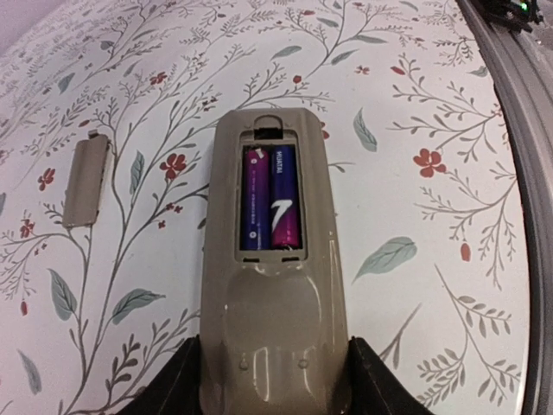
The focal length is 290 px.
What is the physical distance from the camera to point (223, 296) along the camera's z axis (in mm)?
90

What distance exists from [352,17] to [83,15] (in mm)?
393

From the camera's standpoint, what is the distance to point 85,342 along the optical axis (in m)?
0.102

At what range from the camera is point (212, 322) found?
0.088 m

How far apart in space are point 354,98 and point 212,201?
10.5 cm

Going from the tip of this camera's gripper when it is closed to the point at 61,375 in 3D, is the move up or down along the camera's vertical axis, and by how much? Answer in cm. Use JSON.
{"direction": "down", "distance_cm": 2.6}

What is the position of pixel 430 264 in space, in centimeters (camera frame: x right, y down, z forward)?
(6.5, 2.5, 11.0)

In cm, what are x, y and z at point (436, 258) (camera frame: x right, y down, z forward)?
(6.9, 2.3, 11.1)

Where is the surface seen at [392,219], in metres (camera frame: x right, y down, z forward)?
(0.052, 0.007, 0.121)

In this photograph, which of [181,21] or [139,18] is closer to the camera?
[181,21]

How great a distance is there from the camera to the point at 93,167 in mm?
142

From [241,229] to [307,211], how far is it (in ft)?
0.078

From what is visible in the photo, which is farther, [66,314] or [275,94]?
[275,94]

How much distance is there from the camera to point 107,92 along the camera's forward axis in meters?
0.189

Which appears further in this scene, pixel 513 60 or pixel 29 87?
pixel 29 87

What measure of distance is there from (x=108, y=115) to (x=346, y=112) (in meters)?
0.156

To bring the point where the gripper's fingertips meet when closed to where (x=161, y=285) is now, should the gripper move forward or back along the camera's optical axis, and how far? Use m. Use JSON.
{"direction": "forward", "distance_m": 0.021}

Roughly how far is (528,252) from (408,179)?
2.93 inches

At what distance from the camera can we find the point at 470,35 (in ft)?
0.670

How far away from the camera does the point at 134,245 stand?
12.4 centimetres

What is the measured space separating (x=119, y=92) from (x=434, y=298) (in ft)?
0.755

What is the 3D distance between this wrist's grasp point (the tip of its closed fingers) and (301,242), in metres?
0.040

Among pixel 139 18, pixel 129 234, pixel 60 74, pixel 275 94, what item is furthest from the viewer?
pixel 139 18

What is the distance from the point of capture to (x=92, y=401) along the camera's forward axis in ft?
0.291

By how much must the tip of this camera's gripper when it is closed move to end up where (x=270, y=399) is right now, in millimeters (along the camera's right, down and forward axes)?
(-1, 4, -22)

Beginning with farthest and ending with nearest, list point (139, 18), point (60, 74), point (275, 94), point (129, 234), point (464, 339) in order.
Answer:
point (139, 18) → point (60, 74) → point (275, 94) → point (129, 234) → point (464, 339)

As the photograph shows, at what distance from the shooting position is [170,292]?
0.113m
